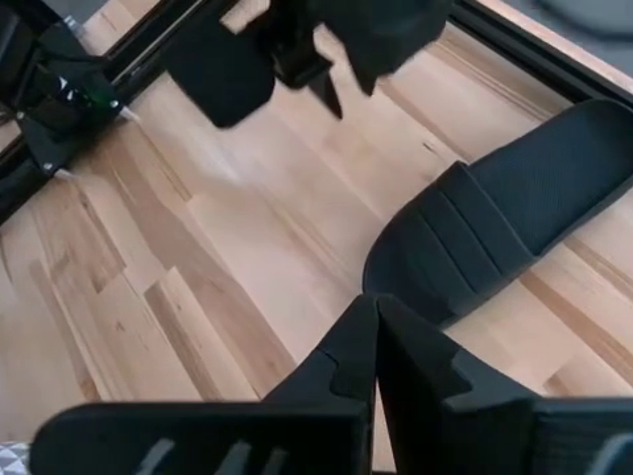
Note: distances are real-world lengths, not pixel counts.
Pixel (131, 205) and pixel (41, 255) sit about 12.8 cm from each other.
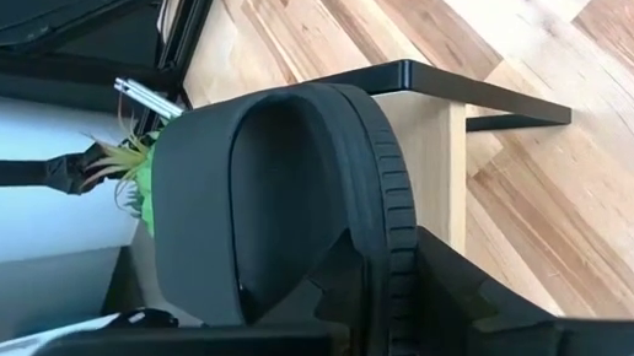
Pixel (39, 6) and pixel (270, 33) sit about 317.4 cm from each other.
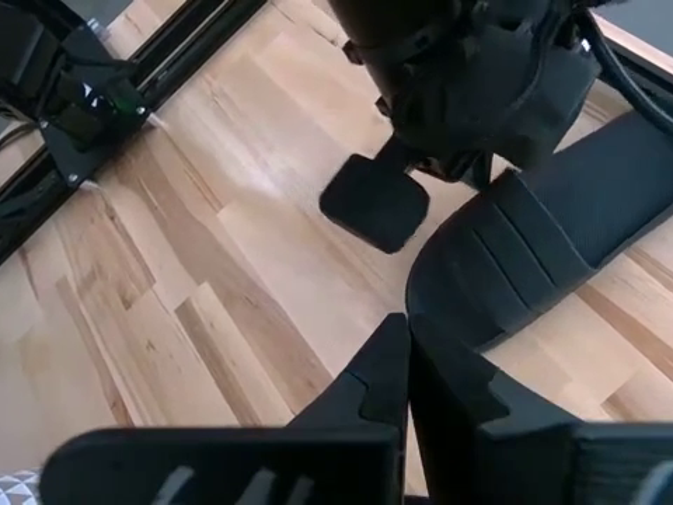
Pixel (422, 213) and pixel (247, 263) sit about 21.8 cm from each other.
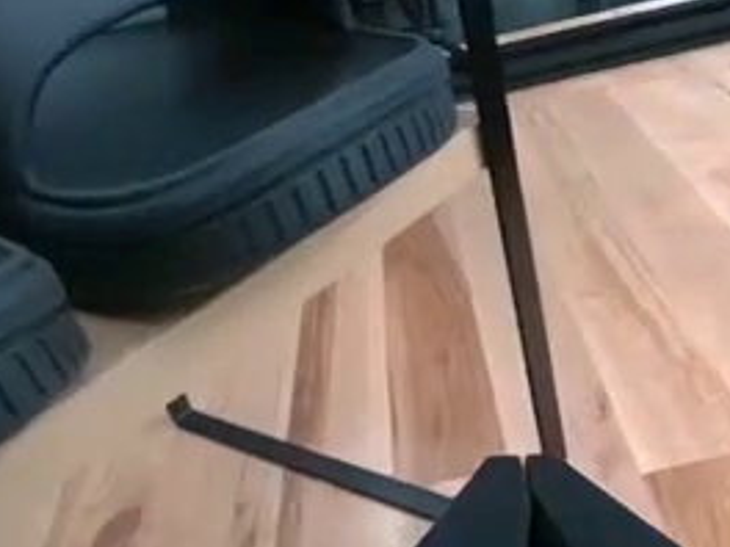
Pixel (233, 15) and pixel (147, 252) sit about 8.3 cm from each other.
